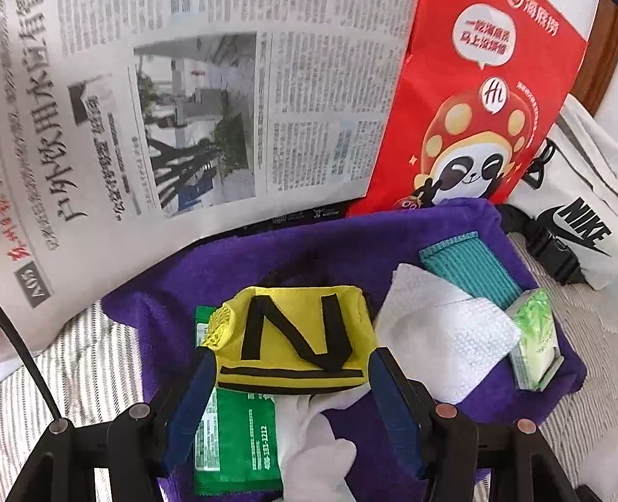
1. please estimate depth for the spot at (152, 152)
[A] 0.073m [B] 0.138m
[B] 0.138m
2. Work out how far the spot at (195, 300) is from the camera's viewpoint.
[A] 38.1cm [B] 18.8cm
[B] 18.8cm
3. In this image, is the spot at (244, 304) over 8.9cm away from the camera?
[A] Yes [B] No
[A] Yes
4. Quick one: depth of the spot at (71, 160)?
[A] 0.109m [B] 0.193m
[A] 0.109m
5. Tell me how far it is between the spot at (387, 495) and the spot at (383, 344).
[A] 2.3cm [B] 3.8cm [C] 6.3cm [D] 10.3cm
[D] 10.3cm
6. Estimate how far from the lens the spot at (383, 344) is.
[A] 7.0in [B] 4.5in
[A] 7.0in
